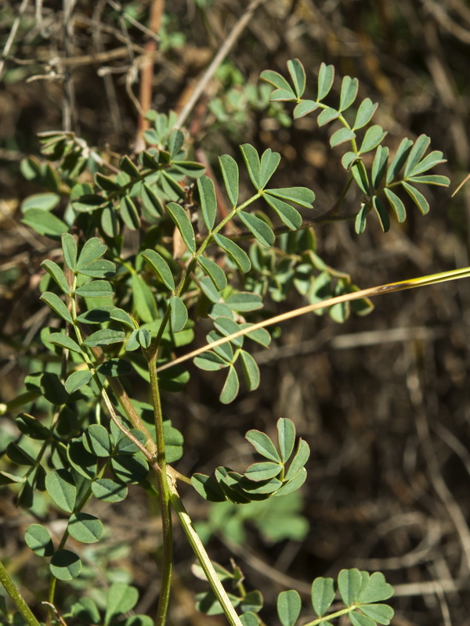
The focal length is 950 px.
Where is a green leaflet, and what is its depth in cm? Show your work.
Location: (207, 201)
Edges: (204, 176), (211, 231)
Span in pixels = sqrt((211 - 204)^2 + (231 - 176)^2) = 55 px
Physical span: about 1.1 cm
Distance = focal length * physical span / span in pixels = 950 * 1.1 / 55 = 19.0 cm
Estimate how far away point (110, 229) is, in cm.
21.3
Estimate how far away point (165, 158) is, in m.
0.21
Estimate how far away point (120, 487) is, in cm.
18.7
